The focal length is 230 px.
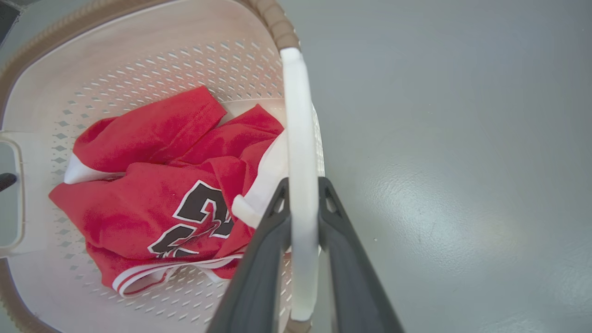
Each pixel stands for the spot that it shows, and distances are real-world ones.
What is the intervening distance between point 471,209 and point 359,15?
0.700 ft

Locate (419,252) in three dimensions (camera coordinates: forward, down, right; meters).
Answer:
(0.201, 0.078, 0.111)

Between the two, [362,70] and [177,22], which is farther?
[362,70]

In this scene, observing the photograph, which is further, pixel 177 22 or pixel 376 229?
pixel 376 229

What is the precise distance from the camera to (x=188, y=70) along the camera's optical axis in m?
0.207

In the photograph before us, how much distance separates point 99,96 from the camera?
0.219 meters

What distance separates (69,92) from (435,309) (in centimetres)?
38.5

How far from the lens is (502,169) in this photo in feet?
0.615

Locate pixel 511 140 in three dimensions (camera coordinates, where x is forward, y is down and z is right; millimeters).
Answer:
(186, -20, 183)

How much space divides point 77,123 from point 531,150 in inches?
16.71

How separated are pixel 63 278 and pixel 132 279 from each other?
0.074 m

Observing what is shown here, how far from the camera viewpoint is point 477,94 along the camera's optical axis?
0.644ft

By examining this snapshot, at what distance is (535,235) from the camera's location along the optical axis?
0.177 meters

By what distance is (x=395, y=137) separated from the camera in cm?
21.4

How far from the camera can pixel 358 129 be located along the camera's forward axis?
8.76 inches

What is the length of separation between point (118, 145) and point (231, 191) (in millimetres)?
127

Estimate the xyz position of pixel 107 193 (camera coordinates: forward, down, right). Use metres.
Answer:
(0.198, 0.026, -0.167)

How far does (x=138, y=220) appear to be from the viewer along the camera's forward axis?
19.4 centimetres

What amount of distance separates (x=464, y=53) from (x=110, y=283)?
38.3 cm

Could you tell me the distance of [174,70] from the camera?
20.5 centimetres
